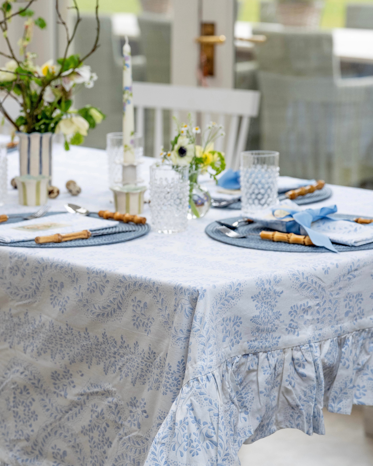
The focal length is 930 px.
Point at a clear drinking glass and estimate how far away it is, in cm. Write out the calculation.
Pixel: (168, 198)
Opposite edges: (166, 163), (170, 232)
Span in the image = √((170 - 166)² + (232 - 163)²) = 69 px
Real span ≈ 12.5 cm
Depth = focal length · real span / span in the image = 930 · 12.5 / 69 = 168.5 cm
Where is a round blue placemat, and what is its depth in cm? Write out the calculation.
Pixel: (298, 200)
Opposite edges: (215, 207), (332, 193)
Span in the image = √((332 - 215)² + (207 - 193)²) = 118 px
Real span ≈ 24.5 cm
Depth = focal length · real span / span in the image = 930 · 24.5 / 118 = 193.1 cm
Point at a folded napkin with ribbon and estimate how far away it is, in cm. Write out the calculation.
Pixel: (282, 181)
Opposite edges: (218, 179), (314, 182)
Span in the image = √((314 - 218)² + (182 - 179)²) = 96 px
Real span ≈ 20.9 cm
Depth = focal length · real span / span in the image = 930 · 20.9 / 96 = 202.5 cm
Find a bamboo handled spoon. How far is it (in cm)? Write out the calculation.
Pixel: (271, 236)
Opposite edges: (217, 229), (313, 243)
Span in the image = √((313 - 217)² + (243 - 229)²) = 97 px
Real span ≈ 16.9 cm
Depth = focal length · real span / span in the image = 930 · 16.9 / 97 = 162.0 cm
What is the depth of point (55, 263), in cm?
151.1
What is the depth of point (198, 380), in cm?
136.4
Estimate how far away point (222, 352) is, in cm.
141.5
